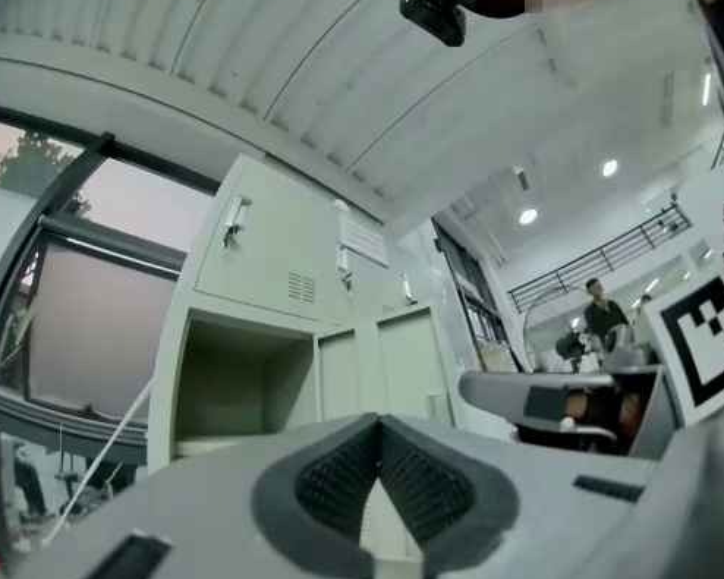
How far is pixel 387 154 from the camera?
5.191 feet

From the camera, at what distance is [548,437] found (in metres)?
0.105

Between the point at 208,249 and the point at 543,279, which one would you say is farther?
the point at 543,279

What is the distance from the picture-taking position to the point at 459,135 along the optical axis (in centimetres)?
142.0

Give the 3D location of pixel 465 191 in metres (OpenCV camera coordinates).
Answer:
(0.799, -0.790, 1.570)

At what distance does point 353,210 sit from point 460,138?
39.84 inches

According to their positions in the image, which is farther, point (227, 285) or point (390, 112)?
point (390, 112)

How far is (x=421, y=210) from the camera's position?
175.7 cm

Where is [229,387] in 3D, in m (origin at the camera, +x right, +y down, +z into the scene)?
(-0.429, 0.305, 0.619)

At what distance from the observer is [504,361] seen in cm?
206.7

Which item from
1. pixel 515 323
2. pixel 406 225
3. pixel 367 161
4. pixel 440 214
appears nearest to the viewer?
pixel 367 161

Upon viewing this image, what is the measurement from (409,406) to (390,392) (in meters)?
0.041

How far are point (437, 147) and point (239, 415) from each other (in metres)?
2.015

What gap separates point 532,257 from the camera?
510.5cm

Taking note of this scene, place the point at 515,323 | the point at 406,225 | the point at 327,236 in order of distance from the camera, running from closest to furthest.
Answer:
1. the point at 327,236
2. the point at 406,225
3. the point at 515,323

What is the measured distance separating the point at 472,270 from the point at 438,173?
392.9 centimetres

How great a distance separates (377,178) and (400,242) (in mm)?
641

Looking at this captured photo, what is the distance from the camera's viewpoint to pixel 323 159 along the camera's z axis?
1.544 m

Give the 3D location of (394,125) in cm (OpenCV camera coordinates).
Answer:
(21.2, -117.4, 138.1)

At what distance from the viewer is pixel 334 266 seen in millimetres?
598

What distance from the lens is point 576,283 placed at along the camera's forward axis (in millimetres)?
4186

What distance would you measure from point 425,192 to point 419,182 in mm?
142

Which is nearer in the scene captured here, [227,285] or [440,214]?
[227,285]
